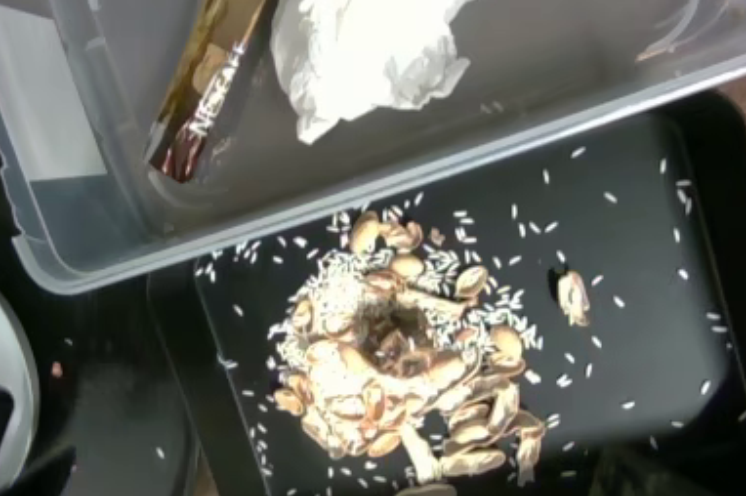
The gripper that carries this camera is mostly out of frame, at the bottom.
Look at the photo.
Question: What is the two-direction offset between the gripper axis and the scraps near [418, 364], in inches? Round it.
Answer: Right by 3 in, then down by 5 in

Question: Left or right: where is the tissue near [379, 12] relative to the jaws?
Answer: Right

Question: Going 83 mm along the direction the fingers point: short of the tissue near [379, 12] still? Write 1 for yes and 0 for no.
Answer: 1

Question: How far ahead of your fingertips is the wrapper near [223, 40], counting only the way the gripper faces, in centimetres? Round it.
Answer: 24 cm

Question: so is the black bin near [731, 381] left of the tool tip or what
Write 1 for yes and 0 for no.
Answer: 0

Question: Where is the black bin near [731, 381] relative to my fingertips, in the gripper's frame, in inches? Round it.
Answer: Right by 8 in, then down by 4 in, then forward by 7 in

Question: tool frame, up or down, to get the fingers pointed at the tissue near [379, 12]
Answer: Up

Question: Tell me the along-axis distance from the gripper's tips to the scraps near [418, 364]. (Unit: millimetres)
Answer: 199 mm

